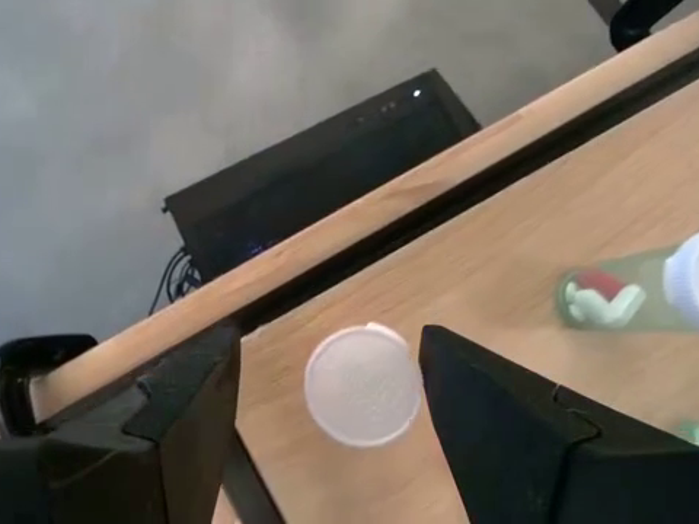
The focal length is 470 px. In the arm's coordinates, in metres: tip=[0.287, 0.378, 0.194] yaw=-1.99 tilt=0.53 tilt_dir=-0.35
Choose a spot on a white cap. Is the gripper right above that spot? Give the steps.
White cap: at (364, 382)
Spot straight below the gripper: (332, 349)
Error right in the image ≈ 0.012 m
Error up in the image ≈ -0.011 m
Image right, in the arm's axes = (cos(yaw), sin(yaw)) = (cos(-1.99), sin(-1.99)) = (-0.407, -0.913)
Image up, in the arm's axes = (-sin(yaw), cos(yaw)) = (0.913, -0.407)
Move = error right * image right + error up * image up = 0.012 * (-0.407, -0.913) + (-0.011) * (0.913, -0.407) = (-0.015, -0.006) m
Goal = tip + move = (0.287, 0.378) + (-0.015, -0.006) = (0.272, 0.372) m
Distance to move = sqrt((-0.015)^2 + (-0.006)^2) = 0.016 m
Lined up (within 0.02 m)? 0.016 < 0.02, so yes
